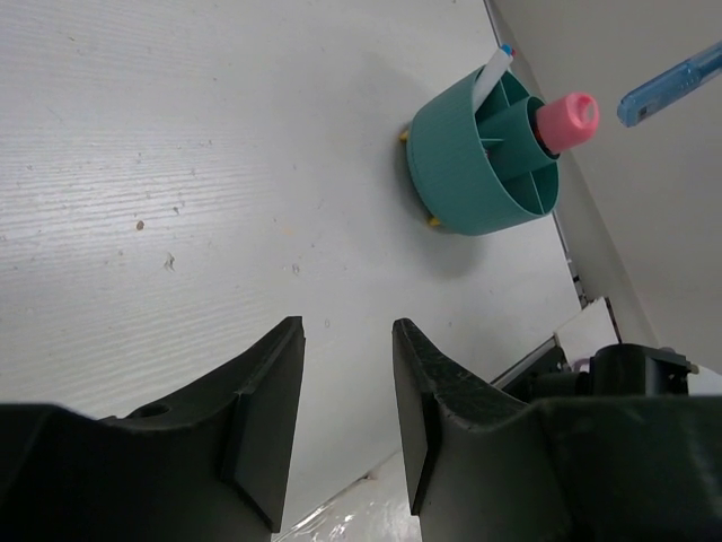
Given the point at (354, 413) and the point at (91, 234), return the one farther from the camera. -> The point at (354, 413)
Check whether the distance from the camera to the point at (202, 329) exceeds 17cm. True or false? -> True
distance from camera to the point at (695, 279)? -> 62.8cm
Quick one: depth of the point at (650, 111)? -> 29.2cm
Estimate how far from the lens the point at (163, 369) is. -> 25.0cm
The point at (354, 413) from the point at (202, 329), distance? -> 13.2cm
